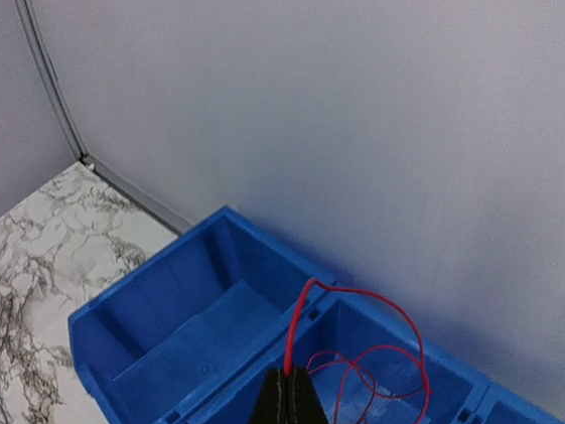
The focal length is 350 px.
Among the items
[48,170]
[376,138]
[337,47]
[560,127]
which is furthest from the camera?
[48,170]

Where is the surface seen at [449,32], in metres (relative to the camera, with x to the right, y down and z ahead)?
(0.085, -0.090, 0.146)

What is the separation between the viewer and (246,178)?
1.134 ft

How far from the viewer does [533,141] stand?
0.148 meters

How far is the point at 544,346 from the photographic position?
21.1 cm

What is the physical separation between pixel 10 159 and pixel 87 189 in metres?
0.248

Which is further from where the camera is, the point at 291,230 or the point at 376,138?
the point at 291,230

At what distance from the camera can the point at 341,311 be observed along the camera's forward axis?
11.22 inches

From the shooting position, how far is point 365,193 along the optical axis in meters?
0.253

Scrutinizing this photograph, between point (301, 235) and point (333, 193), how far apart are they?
0.250 feet

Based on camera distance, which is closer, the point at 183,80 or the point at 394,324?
the point at 394,324

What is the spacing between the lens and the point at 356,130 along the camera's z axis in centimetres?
22.5

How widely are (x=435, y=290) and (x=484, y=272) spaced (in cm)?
5.2

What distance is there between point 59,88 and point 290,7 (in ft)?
2.278

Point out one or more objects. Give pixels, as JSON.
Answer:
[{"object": "red cable", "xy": [290, 349]}]

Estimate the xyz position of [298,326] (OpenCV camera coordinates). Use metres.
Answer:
(0.013, 0.090, 0.264)

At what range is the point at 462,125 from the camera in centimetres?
17.2

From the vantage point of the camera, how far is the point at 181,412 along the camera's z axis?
0.210m
